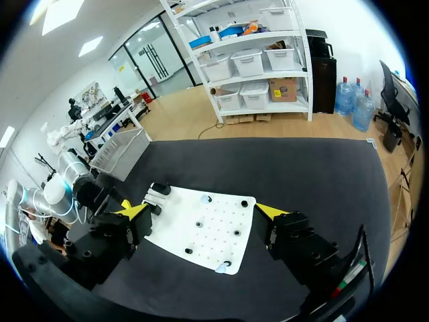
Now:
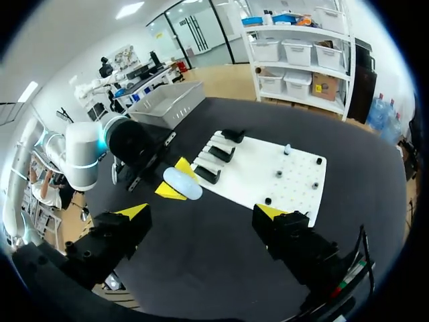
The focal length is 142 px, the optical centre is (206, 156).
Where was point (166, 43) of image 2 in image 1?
[129, 75]
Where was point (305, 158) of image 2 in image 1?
[229, 202]
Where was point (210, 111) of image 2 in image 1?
[152, 159]
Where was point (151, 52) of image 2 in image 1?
[115, 88]
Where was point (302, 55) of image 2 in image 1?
[253, 64]
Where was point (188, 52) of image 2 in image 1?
[151, 81]
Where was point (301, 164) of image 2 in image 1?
[224, 210]
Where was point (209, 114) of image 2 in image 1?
[151, 162]
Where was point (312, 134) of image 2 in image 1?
[242, 169]
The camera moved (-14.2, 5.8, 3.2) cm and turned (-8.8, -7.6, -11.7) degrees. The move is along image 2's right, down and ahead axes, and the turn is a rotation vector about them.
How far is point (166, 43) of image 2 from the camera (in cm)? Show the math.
Same point in image 1: (129, 75)
Lens distortion: too large to triangulate
Depth by eye ≈ 343.7 cm
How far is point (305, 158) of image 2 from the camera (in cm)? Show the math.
Same point in image 1: (229, 202)
Lens distortion: too large to triangulate
Depth by eye ≈ 24.7 cm
